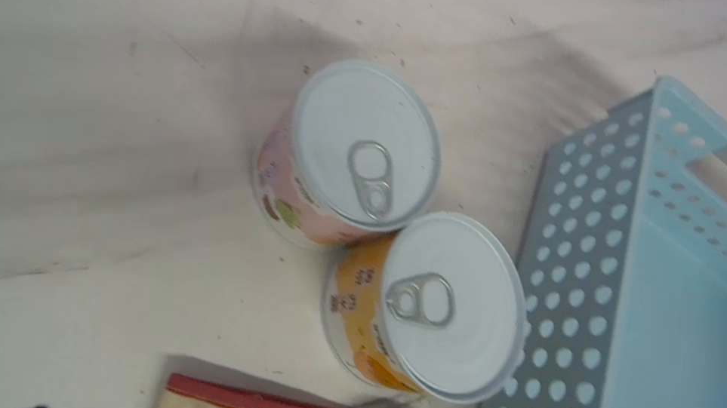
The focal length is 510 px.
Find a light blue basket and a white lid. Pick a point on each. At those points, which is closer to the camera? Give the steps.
Light blue basket: at (713, 331), depth ~ 35.6 cm
White lid: at (361, 108), depth ~ 23.2 cm
Depths: 23.2 < 35.6
Closer to the camera: white lid
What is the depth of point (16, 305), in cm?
21.1
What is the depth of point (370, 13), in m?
0.328
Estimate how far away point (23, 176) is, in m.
0.226
